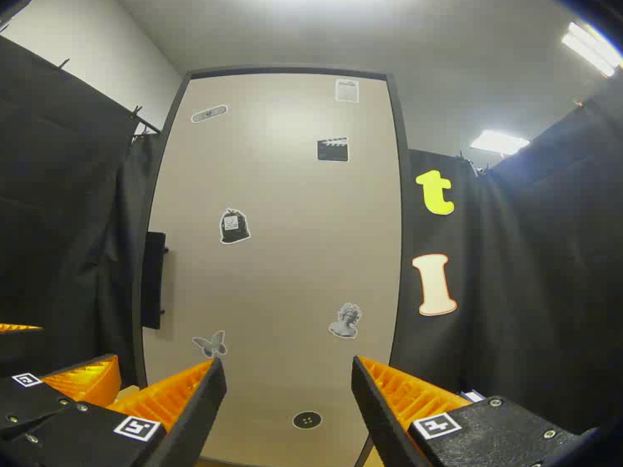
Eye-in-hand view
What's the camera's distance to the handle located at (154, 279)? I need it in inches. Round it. approximately 12 inches
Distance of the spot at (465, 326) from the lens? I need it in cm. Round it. approximately 91 centimetres
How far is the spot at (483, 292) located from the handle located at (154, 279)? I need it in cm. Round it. approximately 108 centimetres
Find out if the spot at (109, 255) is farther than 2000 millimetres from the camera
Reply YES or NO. NO
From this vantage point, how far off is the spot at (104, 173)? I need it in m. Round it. approximately 0.97 metres
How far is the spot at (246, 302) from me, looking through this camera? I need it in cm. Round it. approximately 33 centimetres
